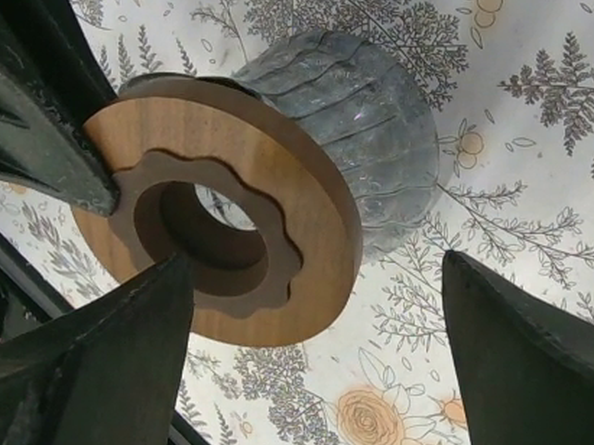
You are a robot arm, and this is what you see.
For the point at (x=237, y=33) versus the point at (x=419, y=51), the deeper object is the point at (x=237, y=33).
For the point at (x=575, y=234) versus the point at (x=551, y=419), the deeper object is the point at (x=575, y=234).
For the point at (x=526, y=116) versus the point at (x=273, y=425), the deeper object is the point at (x=273, y=425).
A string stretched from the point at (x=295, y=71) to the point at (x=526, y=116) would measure 98 millimetres.
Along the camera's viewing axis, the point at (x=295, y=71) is 237 millimetres out.
